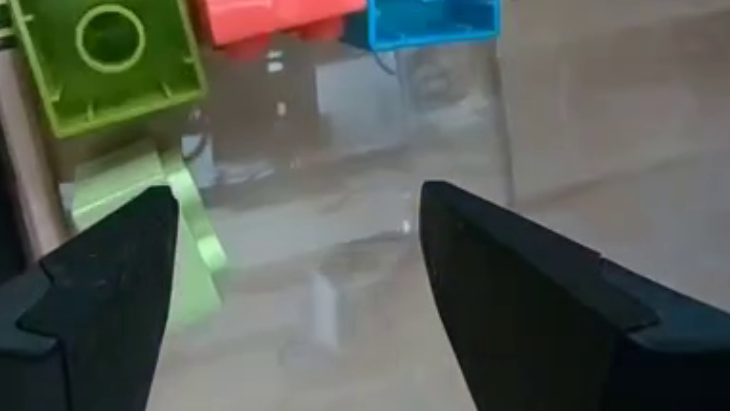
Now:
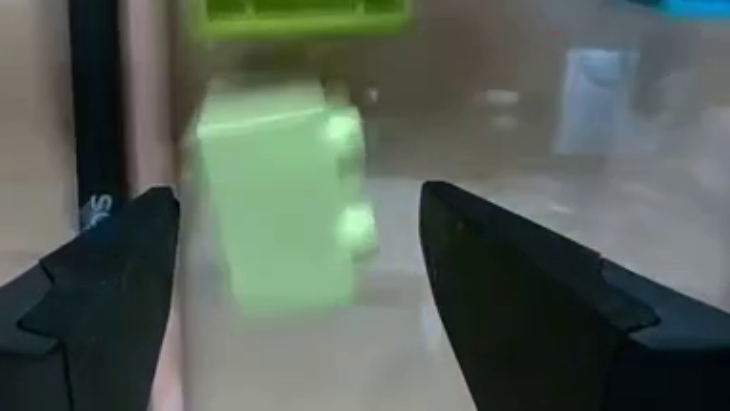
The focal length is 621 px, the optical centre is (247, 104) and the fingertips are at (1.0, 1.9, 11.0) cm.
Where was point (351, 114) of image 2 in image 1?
[183, 172]
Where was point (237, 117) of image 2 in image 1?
[102, 193]
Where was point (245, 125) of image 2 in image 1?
[108, 198]
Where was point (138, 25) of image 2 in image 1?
[14, 133]
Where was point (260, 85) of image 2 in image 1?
[113, 165]
